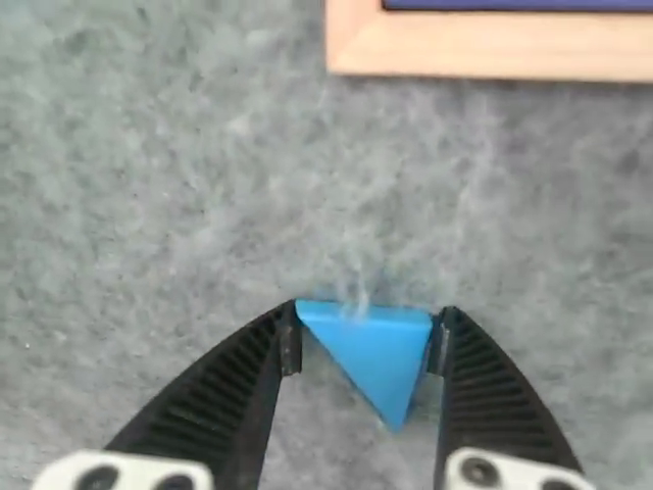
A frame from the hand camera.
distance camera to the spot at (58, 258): 5 in
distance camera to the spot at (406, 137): 4 in
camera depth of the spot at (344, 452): 6 in
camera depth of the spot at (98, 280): 5 in
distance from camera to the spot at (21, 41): 4 in
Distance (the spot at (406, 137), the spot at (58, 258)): 4 in
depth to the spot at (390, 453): 6 in
